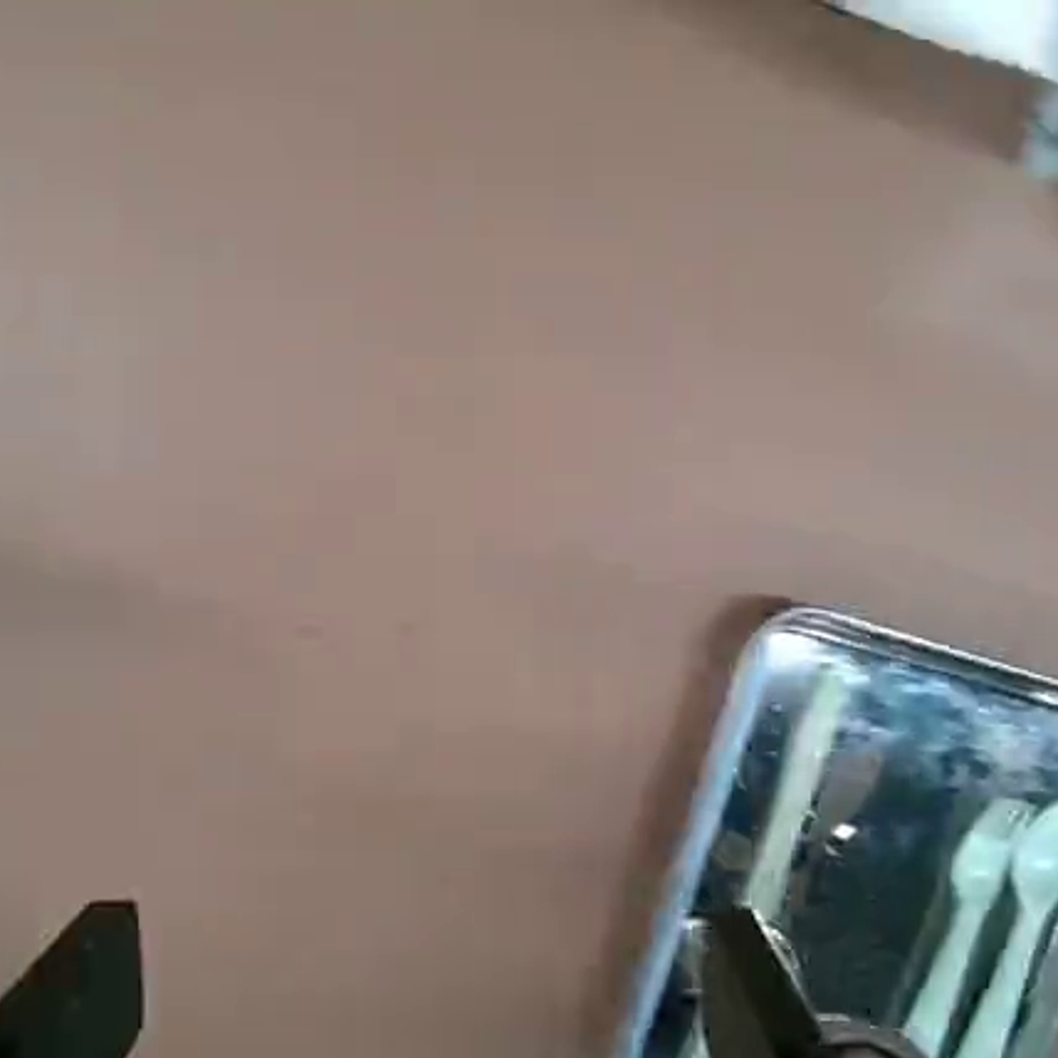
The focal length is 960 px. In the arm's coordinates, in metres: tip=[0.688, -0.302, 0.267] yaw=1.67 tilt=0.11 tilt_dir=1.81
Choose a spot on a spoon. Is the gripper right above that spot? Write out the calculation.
Spoon: pixel (1049, 851)
Going straight down, the gripper lands at: (404, 654)
Offset right in the picture ≈ 0.303 m
Offset up in the picture ≈ -0.100 m
Picture right, in the arm's axes = (cos(yaw), sin(yaw)) = (cos(1.67), sin(1.67)) = (-0.099, 0.995)
Picture up, in the arm's axes = (-sin(yaw), cos(yaw)) = (-0.995, -0.099)
Move = offset right × picture right + offset up × picture up = 0.303 × (-0.099, 0.995) + (-0.100) × (-0.995, -0.099) = (0.070, 0.311) m
Target = tip + move = (0.688, -0.302) + (0.070, 0.311) = (0.758, 0.009) m
Distance to move = √(0.070² + 0.311²) = 0.319 m
Lined up (within 0.02 m)? 0.319 ≥ 0.02, so no
